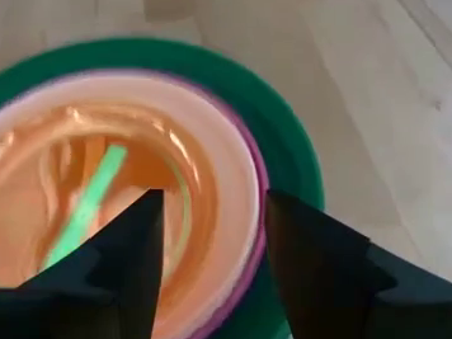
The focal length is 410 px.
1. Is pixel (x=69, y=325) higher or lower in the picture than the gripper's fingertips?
Lower.
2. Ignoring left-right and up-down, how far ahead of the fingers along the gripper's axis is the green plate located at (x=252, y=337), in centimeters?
3.3 cm.
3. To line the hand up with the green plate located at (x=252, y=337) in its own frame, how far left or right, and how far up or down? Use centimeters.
Right by 2.1 cm, down by 8.0 cm.
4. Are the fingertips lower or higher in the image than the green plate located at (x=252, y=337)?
Higher.
